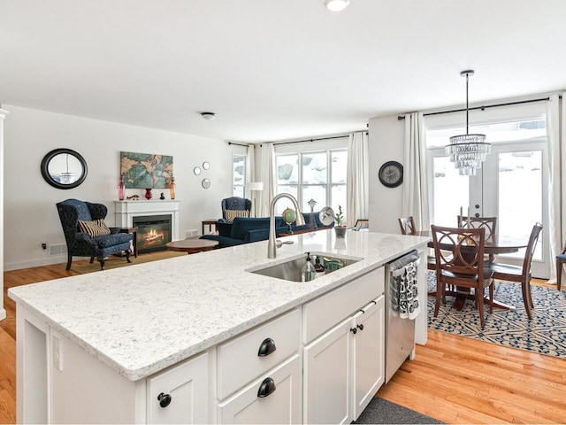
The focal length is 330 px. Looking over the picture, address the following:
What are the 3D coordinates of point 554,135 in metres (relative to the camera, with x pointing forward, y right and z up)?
(4.39, 3.58, 1.02)

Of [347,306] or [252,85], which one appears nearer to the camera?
[347,306]

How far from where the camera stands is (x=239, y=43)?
9.78ft

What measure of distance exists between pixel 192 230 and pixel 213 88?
4.19 meters

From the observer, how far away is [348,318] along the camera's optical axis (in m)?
1.58

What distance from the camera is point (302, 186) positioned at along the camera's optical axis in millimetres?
8383

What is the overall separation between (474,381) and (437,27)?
8.73 feet

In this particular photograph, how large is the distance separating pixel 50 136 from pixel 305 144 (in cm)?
517

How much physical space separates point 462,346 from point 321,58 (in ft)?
9.51

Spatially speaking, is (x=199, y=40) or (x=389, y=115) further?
(x=389, y=115)

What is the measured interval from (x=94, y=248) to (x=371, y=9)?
4777mm

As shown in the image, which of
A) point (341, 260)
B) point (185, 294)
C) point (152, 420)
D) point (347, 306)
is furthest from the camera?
point (341, 260)

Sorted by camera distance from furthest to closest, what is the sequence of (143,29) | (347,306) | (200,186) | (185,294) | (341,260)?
(200,186) → (143,29) → (341,260) → (347,306) → (185,294)

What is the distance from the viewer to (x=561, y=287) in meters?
4.29

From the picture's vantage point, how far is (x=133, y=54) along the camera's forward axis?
3.19 meters

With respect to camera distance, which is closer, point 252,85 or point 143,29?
point 143,29

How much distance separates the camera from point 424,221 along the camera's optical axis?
5473 millimetres

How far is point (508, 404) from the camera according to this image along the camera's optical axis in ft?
6.42

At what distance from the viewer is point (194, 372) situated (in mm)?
861

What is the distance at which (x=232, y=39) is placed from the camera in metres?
2.90

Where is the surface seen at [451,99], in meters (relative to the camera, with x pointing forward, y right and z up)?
(4.79, 2.43, 1.63)

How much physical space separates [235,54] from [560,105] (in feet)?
14.1

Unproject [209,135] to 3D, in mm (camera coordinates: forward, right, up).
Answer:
(7812, -1736, 1798)
